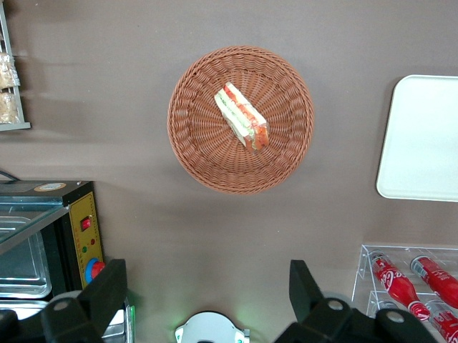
Give the lateral move that would center the gripper on the sandwich at (x=242, y=116). In mm, please. Return JSON. Use signs: + is right.
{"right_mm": 34}

wrist camera: gripper needs up or down to point at the sandwich at (x=242, y=116)? Return JSON.
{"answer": "up"}

How much reach is still needed along the approach axis to get level with the sandwich at (x=242, y=116)? In mm, please. Return JSON.
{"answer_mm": 356}

